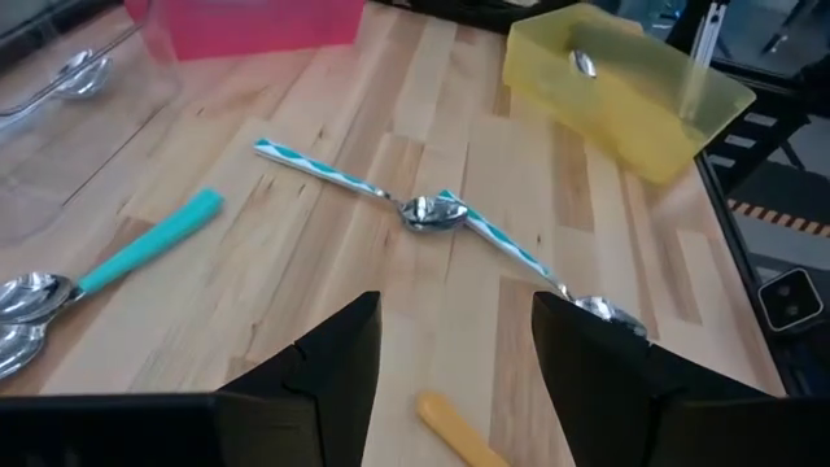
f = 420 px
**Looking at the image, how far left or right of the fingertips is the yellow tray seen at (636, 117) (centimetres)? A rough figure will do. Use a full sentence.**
To be in line with the yellow tray seen at (636, 117), the fingertips should slide 21 centimetres to the right.

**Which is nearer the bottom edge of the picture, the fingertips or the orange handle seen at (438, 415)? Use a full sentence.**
The orange handle seen at (438, 415) is closer to the bottom edge than the fingertips.

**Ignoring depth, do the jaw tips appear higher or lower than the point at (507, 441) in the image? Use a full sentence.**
In the image, the jaw tips appear higher than the point at (507, 441).

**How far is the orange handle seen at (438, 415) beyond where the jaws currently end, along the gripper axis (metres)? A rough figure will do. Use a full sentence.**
The along-axis distance from the fingertips to the orange handle seen at (438, 415) works out to 0.11 metres.

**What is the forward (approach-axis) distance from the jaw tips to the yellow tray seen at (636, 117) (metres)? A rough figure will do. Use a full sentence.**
Depth-wise, along the approach, the yellow tray seen at (636, 117) lies in front of the fingers by 0.35 metres.

